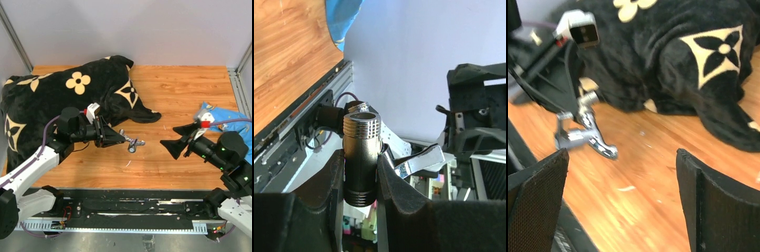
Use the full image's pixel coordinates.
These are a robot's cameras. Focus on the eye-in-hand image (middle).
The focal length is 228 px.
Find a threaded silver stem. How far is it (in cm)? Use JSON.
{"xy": [361, 152], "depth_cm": 12.0}
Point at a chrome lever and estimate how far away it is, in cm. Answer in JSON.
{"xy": [419, 159], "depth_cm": 57.4}
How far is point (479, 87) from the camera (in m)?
0.324
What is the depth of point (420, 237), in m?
0.047
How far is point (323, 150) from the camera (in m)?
0.664
